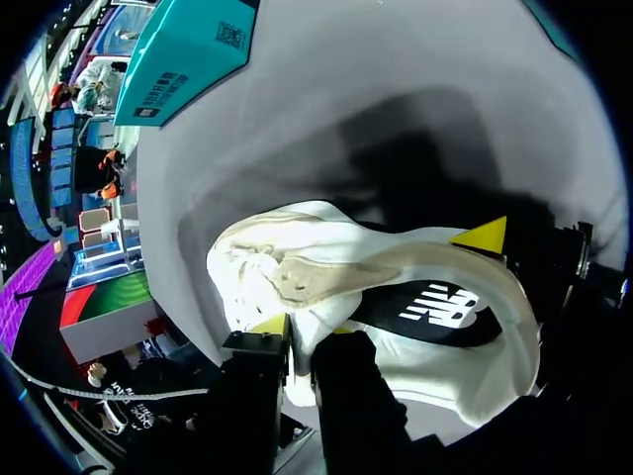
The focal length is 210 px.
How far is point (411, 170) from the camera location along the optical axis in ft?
0.457

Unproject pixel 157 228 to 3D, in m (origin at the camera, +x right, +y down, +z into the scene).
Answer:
(-0.406, -0.024, 0.460)

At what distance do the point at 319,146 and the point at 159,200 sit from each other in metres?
0.456

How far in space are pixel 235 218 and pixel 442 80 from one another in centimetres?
26.9

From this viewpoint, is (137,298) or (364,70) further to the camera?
(137,298)

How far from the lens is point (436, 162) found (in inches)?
5.00

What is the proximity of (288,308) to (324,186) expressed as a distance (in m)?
0.115

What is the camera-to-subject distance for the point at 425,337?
0.379ft

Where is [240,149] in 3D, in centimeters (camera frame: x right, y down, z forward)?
(-8.2, -10.6, 23.2)

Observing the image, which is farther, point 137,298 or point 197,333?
point 137,298

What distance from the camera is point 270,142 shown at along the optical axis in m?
0.206

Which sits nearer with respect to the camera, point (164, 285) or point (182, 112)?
point (182, 112)

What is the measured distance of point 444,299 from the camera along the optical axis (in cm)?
10.6

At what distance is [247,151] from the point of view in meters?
0.226

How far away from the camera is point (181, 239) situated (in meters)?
0.369

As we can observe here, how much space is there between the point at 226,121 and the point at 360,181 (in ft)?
0.680

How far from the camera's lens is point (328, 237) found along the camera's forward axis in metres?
0.121

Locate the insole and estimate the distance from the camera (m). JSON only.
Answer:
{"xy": [434, 308], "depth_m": 0.111}
